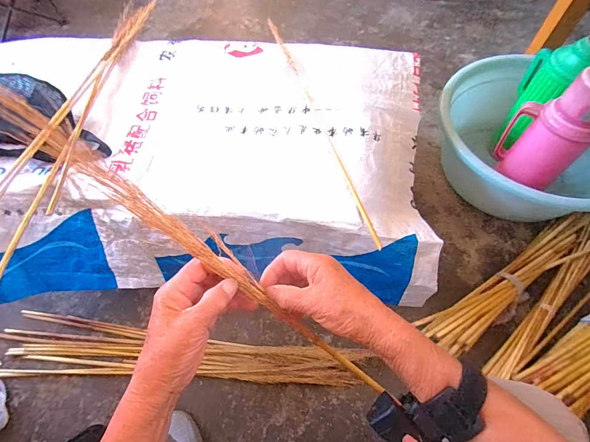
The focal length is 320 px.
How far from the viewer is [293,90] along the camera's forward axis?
2.173 ft

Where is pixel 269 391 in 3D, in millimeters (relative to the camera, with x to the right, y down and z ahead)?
(-51, 348, 664)

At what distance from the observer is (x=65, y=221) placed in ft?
1.983

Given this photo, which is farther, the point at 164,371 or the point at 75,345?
the point at 75,345

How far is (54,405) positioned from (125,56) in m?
0.771

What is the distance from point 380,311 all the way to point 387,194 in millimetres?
353

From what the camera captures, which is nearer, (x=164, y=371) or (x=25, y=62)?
(x=164, y=371)

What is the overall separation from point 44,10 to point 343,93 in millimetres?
1334

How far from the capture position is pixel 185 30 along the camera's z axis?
4.081 feet

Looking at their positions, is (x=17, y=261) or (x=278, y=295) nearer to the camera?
(x=278, y=295)

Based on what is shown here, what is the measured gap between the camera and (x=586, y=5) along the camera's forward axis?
0.720m

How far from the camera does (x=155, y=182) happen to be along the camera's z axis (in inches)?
22.58

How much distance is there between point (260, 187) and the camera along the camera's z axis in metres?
0.565

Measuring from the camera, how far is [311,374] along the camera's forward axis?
65.2 centimetres

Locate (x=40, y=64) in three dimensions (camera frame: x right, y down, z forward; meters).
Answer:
(-0.649, -0.398, 0.827)

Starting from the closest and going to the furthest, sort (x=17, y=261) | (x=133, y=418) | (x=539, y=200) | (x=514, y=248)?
1. (x=133, y=418)
2. (x=17, y=261)
3. (x=539, y=200)
4. (x=514, y=248)

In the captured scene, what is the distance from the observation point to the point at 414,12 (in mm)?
1264

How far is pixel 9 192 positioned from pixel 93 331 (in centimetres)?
35.9

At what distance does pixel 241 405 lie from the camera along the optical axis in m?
0.656

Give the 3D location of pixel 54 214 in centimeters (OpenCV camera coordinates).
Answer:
(-44.1, -1.3, 59.6)

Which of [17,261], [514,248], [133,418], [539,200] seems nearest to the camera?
[133,418]

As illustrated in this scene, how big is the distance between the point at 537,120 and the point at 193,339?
773 mm

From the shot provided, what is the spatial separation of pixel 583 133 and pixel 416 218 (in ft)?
1.171
